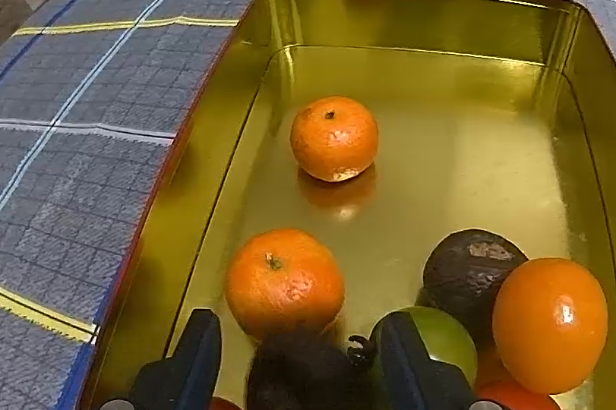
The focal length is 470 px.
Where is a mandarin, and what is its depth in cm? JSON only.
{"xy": [281, 281], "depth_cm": 14.5}
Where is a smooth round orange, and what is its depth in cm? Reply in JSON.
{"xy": [551, 311], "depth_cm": 10.7}
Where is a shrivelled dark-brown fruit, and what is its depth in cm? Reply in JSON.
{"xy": [471, 263], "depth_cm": 14.6}
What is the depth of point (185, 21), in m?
0.308
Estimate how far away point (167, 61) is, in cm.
28.1
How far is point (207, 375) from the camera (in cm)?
9.4
